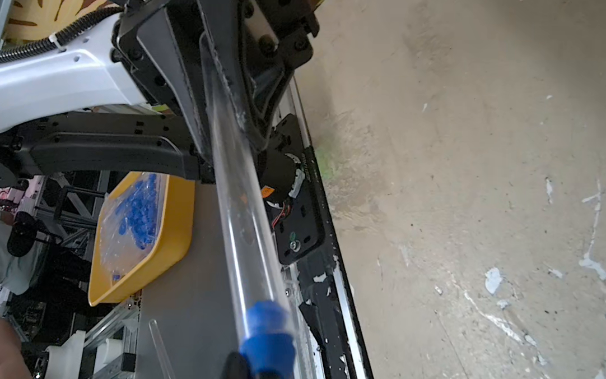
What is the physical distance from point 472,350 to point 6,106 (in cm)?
42.8

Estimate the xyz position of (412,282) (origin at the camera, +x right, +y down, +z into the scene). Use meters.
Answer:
(0.092, 0.074, 0.356)

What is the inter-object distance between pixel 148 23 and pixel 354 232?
303mm

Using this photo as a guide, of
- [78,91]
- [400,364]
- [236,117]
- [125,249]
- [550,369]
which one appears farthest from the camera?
[125,249]

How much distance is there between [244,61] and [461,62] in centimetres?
29.4

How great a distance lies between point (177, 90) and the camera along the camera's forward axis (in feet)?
0.499

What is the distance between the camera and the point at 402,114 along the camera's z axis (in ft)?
1.350

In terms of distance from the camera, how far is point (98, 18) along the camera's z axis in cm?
28.3

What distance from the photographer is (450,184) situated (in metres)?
0.354

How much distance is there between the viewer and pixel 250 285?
0.099 m

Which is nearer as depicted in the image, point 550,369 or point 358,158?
point 550,369

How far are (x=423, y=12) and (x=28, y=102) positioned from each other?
16.22 inches

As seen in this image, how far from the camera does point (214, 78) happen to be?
0.150m

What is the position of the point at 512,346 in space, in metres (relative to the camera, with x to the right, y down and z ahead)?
(0.139, 0.098, 0.292)

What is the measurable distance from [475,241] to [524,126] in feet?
0.304

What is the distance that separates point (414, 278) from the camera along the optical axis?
0.356 m

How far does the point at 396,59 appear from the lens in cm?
43.9

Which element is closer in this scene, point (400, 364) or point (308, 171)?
point (400, 364)

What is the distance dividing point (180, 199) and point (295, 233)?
29.7cm

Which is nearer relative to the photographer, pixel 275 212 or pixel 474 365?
pixel 474 365

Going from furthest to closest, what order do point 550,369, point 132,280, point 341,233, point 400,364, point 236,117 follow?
point 132,280
point 341,233
point 400,364
point 550,369
point 236,117

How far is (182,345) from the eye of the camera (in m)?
0.599

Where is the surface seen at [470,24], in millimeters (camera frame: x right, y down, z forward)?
(157, -149, 383)
